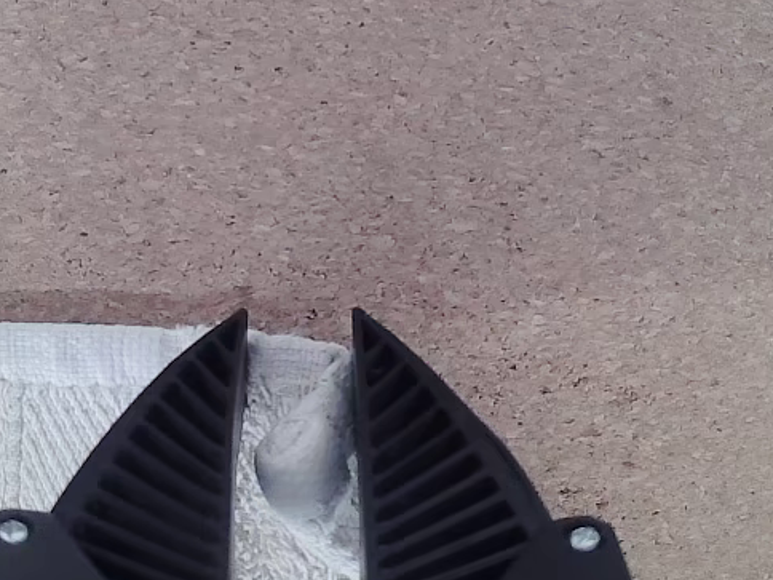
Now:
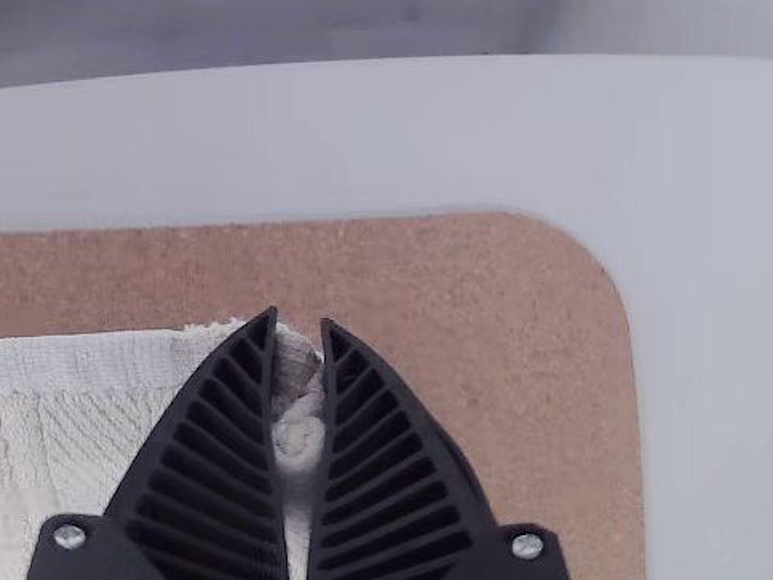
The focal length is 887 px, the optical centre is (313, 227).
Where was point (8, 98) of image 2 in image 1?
out of view
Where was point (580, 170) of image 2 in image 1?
out of view
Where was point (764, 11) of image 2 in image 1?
out of view
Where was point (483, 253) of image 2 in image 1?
out of view
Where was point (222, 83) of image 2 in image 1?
out of view
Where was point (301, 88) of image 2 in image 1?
out of view
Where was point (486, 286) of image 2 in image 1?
out of view
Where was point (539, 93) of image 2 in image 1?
out of view
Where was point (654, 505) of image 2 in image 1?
out of view
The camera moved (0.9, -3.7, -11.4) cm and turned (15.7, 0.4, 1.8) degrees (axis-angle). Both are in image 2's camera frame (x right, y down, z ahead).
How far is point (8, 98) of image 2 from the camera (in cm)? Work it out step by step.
In image 1: out of view, so can't triangulate
Depth ≈ 29.2 cm
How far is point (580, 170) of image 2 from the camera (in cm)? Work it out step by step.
In image 1: out of view, so can't triangulate
Depth ≈ 27.7 cm
